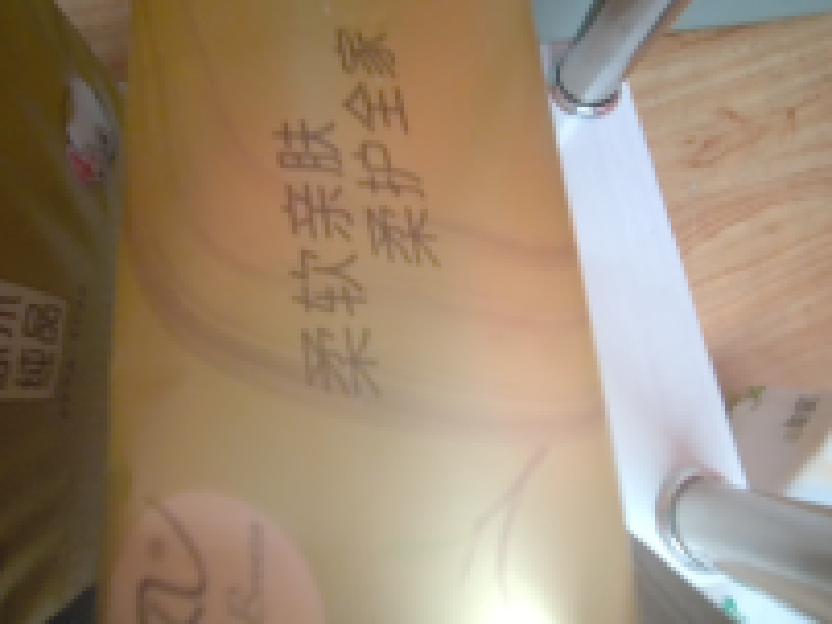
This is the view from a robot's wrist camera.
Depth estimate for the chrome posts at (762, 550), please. 0.097 m, roughly.
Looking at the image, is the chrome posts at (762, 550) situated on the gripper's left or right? Looks like right.
